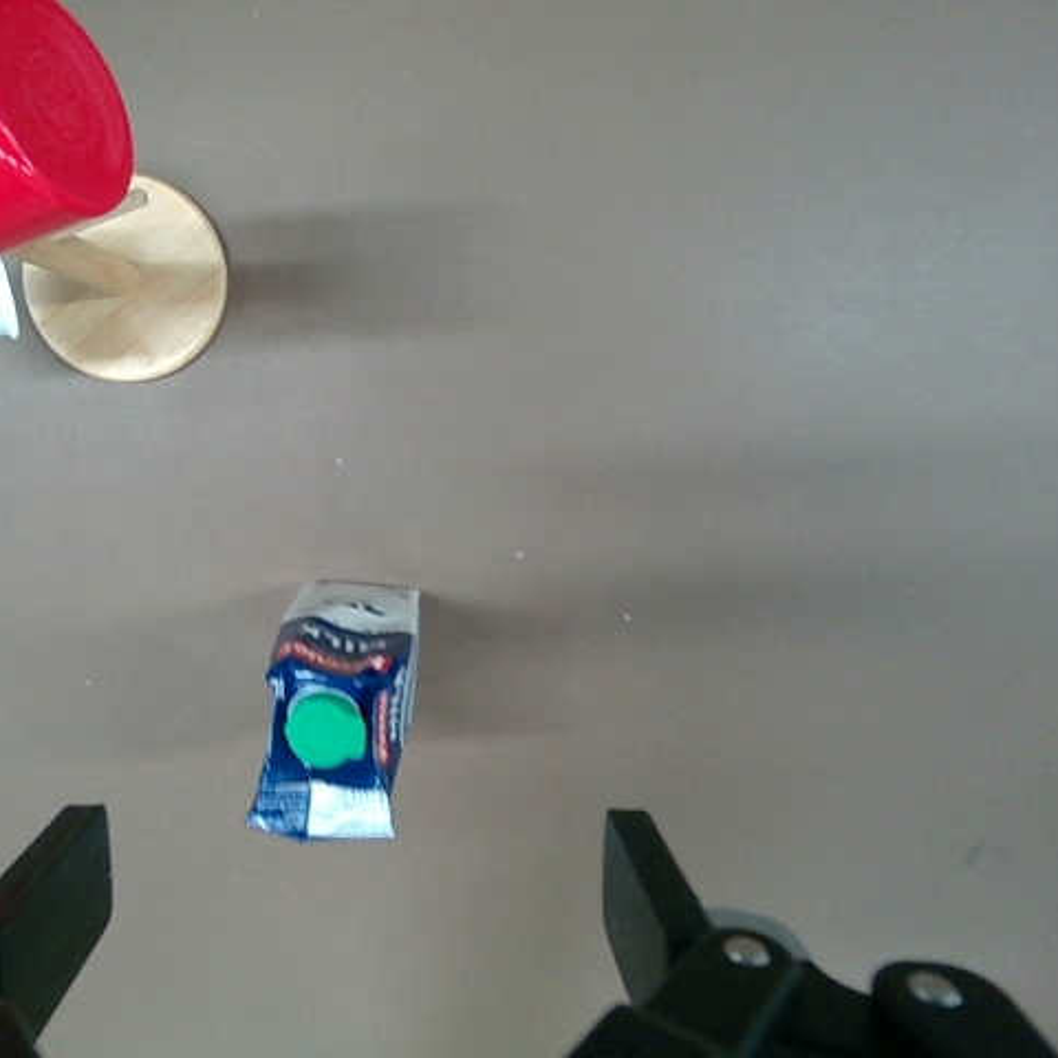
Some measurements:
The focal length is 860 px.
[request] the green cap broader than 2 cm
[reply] yes
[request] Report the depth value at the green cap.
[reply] 37.0 cm
